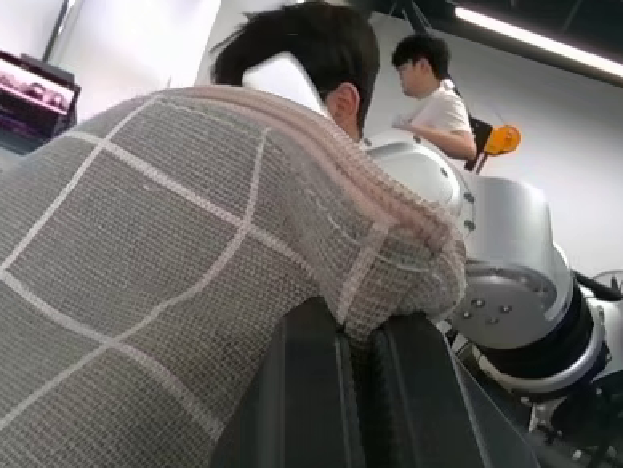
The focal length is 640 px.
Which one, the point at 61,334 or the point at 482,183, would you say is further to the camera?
the point at 482,183

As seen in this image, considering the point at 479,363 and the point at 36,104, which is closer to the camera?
the point at 479,363

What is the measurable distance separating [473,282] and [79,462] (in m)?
0.219

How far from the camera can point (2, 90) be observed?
4.151 ft

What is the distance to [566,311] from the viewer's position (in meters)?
0.308

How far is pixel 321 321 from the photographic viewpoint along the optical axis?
0.080 meters

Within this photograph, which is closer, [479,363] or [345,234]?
[345,234]

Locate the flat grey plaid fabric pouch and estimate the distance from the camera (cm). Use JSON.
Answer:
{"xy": [95, 364], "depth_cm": 9.6}

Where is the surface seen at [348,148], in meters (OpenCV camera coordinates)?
(0.006, -0.014, 0.107)

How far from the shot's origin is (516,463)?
64mm

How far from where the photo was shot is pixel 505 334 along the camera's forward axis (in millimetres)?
302

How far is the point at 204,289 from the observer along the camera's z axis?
0.352 feet

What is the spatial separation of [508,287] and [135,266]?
20.4 cm

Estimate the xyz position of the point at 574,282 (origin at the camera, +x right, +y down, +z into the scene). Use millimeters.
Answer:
(130, 24, 315)

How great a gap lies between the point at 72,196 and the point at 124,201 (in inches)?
0.50

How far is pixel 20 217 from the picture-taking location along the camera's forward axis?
5.07 inches

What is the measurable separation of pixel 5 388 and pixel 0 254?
0.038 meters

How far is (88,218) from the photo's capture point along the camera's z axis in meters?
0.123
